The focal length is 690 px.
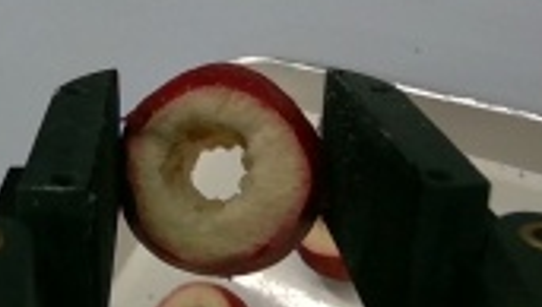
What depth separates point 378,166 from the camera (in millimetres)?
82

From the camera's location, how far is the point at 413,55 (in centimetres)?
23.5

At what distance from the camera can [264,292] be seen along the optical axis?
207 millimetres

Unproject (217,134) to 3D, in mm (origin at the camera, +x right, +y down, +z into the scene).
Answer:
(-7, -2, 84)

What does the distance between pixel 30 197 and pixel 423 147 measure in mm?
42

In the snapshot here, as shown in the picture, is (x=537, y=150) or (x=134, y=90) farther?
(x=134, y=90)

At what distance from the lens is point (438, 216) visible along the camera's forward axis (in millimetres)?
72

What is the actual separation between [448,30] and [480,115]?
0.050 m

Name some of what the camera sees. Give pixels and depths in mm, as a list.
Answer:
- cored fruit (223, 169): 236 mm

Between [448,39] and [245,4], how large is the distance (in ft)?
0.278

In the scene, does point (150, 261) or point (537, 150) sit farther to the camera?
point (150, 261)

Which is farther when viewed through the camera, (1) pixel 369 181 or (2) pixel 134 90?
(2) pixel 134 90

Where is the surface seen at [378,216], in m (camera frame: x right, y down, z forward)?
(0.012, 0.007, 0.082)

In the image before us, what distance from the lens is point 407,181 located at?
2.95 inches

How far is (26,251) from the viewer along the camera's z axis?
65 mm

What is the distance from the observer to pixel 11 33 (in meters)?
0.335

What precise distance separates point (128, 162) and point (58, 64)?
9.46 inches

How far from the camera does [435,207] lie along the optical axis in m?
0.072
